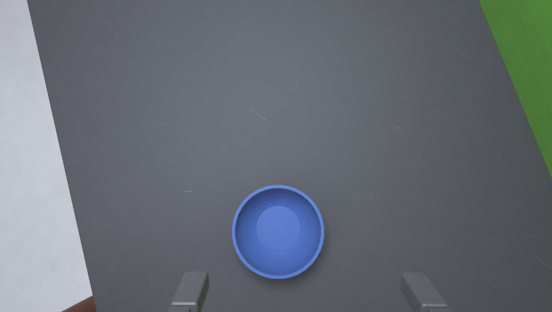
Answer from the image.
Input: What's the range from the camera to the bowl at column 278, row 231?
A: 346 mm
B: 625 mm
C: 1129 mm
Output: A
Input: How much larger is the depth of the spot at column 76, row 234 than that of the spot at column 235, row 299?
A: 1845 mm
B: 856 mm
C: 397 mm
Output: B
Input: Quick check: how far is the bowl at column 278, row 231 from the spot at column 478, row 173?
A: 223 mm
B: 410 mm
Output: A
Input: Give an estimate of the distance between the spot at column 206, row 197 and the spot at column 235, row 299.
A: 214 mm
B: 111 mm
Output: B
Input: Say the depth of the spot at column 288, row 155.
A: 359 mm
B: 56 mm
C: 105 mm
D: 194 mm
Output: A
